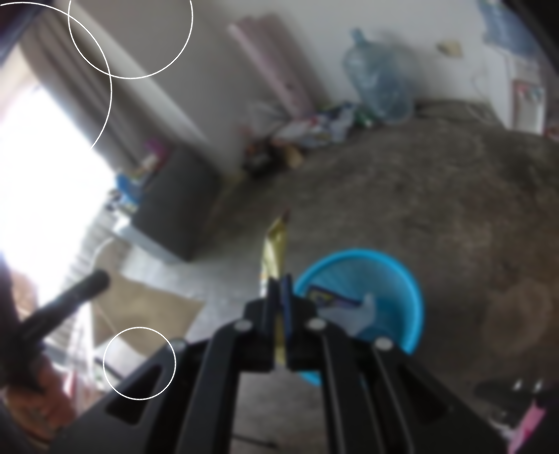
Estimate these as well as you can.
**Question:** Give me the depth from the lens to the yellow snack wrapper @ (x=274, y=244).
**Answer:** about 13 cm

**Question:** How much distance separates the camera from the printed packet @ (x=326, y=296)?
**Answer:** about 42 cm

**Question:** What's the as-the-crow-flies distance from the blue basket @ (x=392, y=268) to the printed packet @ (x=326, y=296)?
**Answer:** about 15 cm

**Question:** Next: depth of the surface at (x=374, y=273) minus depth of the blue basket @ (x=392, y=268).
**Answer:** about 6 cm

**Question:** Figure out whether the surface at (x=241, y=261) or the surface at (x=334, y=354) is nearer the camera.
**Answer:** the surface at (x=334, y=354)

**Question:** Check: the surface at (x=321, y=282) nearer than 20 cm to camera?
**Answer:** no

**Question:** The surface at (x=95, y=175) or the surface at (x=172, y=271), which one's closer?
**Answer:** the surface at (x=172, y=271)

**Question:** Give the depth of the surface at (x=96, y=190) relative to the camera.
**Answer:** about 168 cm

